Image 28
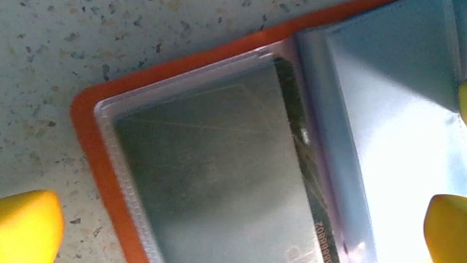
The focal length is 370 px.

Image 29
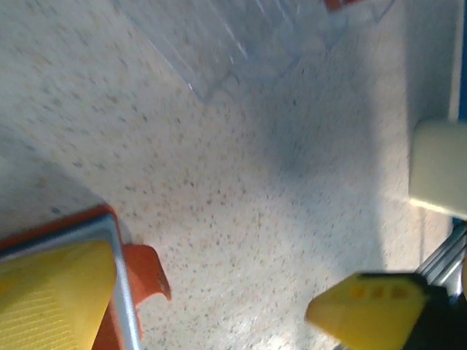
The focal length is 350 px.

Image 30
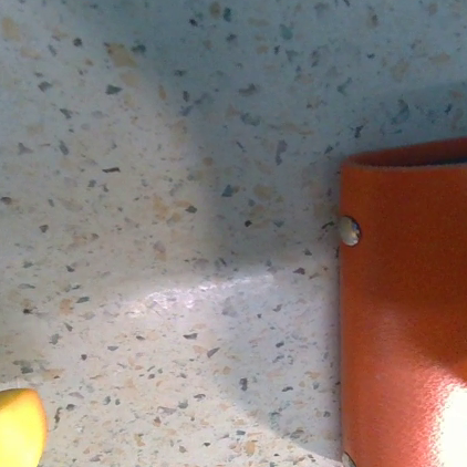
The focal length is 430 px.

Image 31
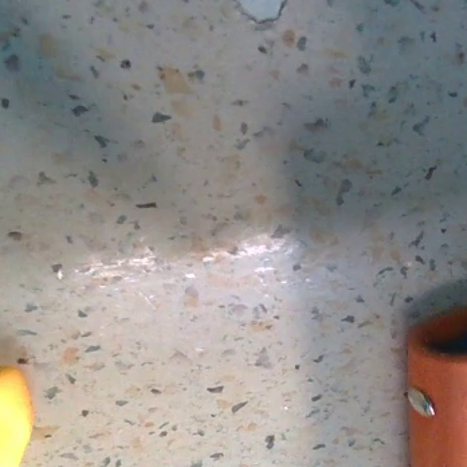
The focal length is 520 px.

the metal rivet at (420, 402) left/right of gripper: Right
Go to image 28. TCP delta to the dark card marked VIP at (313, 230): Right 0.025 m, down 0.030 m, forward 0.021 m
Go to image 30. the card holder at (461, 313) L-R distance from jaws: Right 0.047 m
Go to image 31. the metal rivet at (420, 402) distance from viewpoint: 0.113 m
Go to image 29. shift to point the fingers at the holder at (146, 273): Left 0.089 m, down 0.109 m
